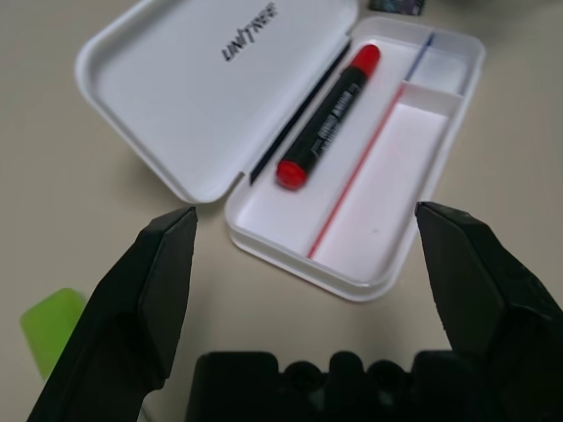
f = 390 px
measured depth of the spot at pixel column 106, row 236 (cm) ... 20.0
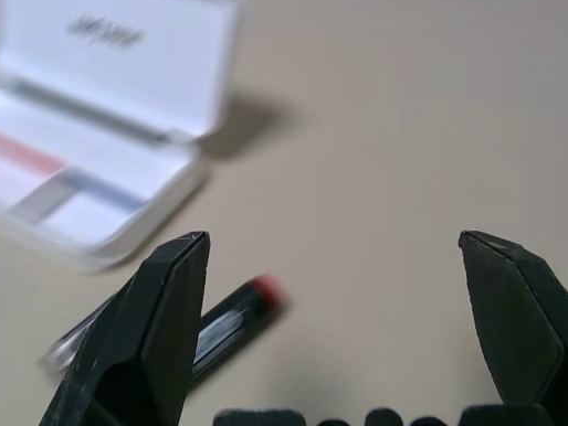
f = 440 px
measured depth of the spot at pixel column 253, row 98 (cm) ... 32.1
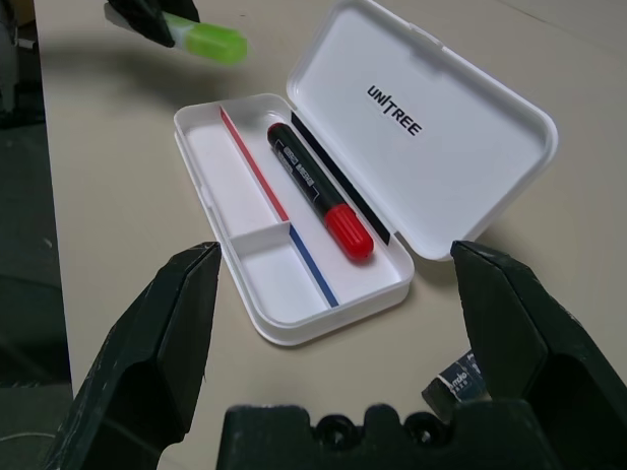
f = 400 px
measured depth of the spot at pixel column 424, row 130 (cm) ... 22.9
